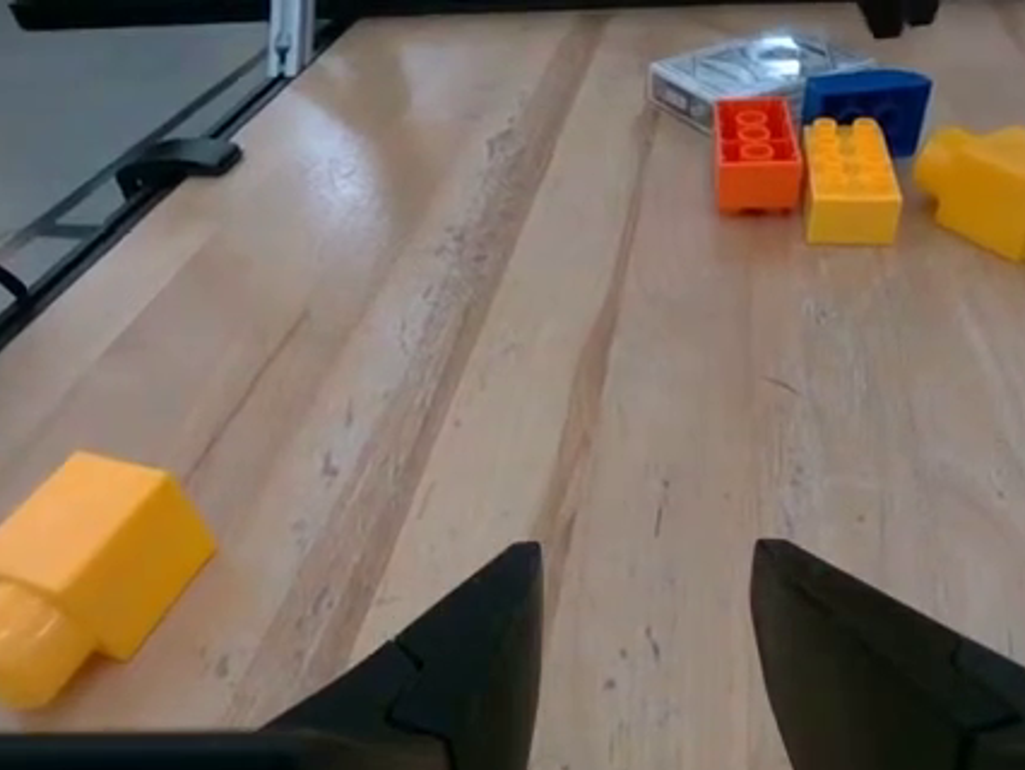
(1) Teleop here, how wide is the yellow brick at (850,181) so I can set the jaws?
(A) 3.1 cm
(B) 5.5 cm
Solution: A
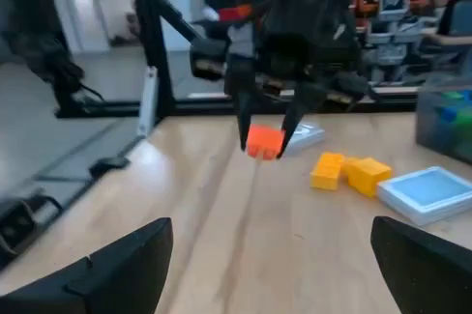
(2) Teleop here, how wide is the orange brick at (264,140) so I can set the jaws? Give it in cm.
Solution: 3.1 cm.
